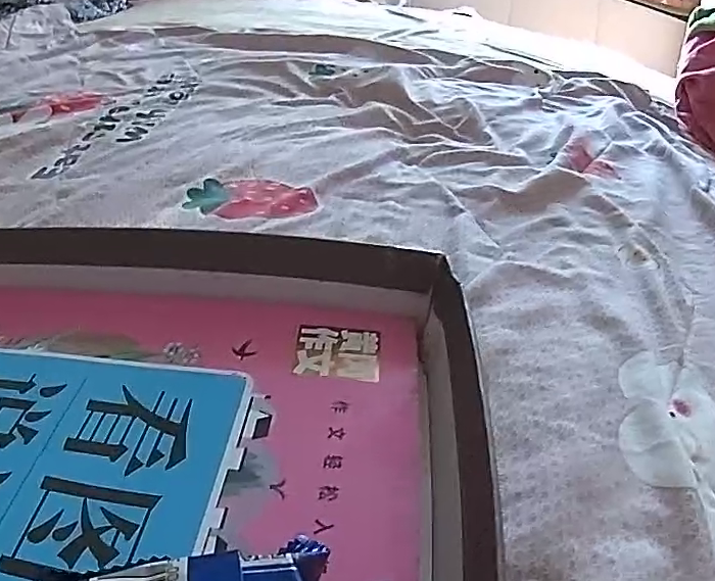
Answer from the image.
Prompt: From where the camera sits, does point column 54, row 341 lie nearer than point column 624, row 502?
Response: no

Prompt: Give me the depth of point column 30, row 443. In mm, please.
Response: approx. 174 millimetres

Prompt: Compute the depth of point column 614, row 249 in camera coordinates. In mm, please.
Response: approx. 352 millimetres

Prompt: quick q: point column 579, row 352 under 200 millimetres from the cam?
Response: no

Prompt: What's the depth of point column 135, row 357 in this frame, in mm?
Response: approx. 218 millimetres

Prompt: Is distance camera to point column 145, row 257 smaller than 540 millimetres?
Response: yes

